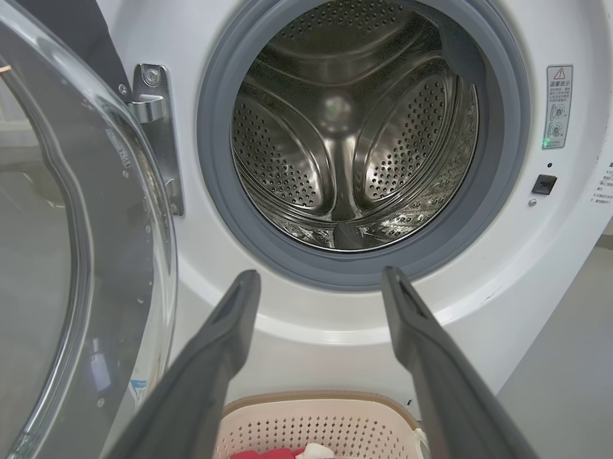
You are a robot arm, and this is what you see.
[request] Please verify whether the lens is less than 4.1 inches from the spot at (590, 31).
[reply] Nope
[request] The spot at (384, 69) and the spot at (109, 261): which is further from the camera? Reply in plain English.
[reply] From the camera's viewpoint, the farther of the spot at (384, 69) and the spot at (109, 261) is the spot at (384, 69).
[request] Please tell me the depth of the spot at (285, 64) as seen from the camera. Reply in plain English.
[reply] Measured from the camera, the spot at (285, 64) is 20.6 inches away.
